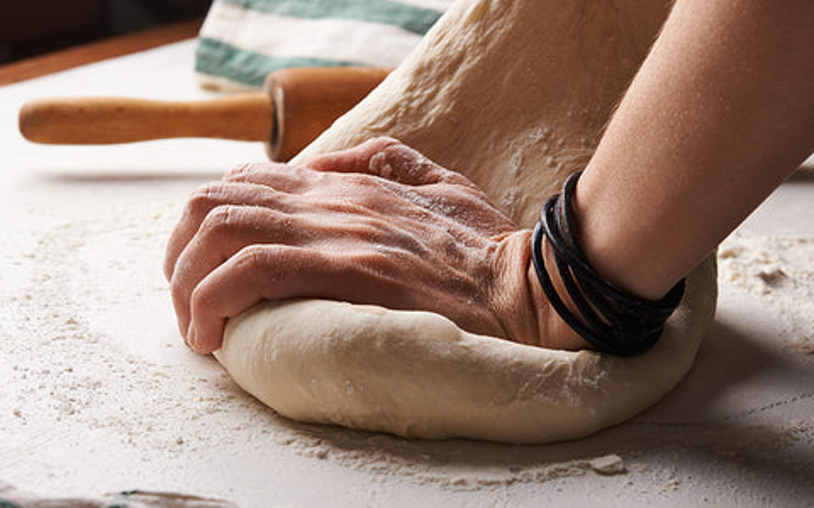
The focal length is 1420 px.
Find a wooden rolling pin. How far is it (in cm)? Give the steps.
Position in the image: (211, 119)
Endpoints: (21, 129), (384, 78)
Span in the image = √((384 - 21)² + (129 - 78)²) = 367 px
Actual span ≈ 20.7 cm
Distance from the camera = focal length · actual span / span in the image = 1420 · 20.7 / 367 = 80.1 cm
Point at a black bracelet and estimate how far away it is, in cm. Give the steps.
Position in the image: (592, 290)
Endpoints: (540, 215), (646, 349)
Span in the image = √((646 - 540)² + (349 - 215)²) = 171 px
Actual span ≈ 6.1 cm
Distance from the camera = focal length · actual span / span in the image = 1420 · 6.1 / 171 = 50.7 cm
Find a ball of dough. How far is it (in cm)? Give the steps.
Position in the image: (450, 371)
Endpoints: (216, 354), (680, 378)
Span in the image = √((680 - 216)² + (378 - 354)²) = 465 px
Actual span ≈ 16.3 cm
Distance from the camera = focal length · actual span / span in the image = 1420 · 16.3 / 465 = 49.8 cm
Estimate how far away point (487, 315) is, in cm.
52.7
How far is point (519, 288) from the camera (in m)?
0.53
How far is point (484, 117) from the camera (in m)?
0.63
